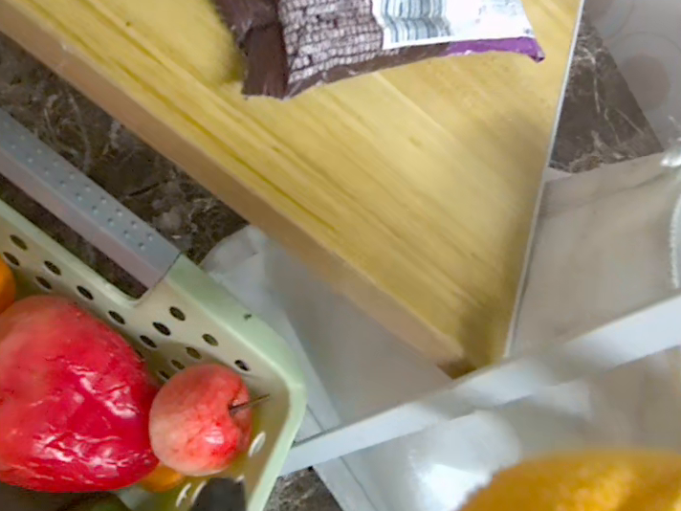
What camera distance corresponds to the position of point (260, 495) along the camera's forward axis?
0.708 ft

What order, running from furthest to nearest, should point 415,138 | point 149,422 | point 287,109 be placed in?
point 149,422 > point 415,138 > point 287,109

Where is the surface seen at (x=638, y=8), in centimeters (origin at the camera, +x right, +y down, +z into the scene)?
(32.2, -24.9, 64.7)

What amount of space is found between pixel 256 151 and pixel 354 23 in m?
0.04

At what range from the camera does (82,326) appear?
0.23 meters

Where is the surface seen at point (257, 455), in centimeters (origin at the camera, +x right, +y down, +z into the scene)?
(-2.7, 6.0, 22.8)

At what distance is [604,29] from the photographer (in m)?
0.68

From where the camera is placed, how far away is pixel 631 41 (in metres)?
0.66

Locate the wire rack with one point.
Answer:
(486,394)

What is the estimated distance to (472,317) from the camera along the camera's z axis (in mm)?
179

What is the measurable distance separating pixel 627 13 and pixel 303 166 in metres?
0.63

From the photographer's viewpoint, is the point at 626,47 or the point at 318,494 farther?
the point at 626,47

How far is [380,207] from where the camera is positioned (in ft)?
0.57

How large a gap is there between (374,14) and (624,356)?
10.2cm

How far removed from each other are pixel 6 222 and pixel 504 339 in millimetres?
177

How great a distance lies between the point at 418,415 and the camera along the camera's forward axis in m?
0.20

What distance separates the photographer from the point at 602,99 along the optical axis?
0.57 metres

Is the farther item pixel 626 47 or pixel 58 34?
pixel 626 47
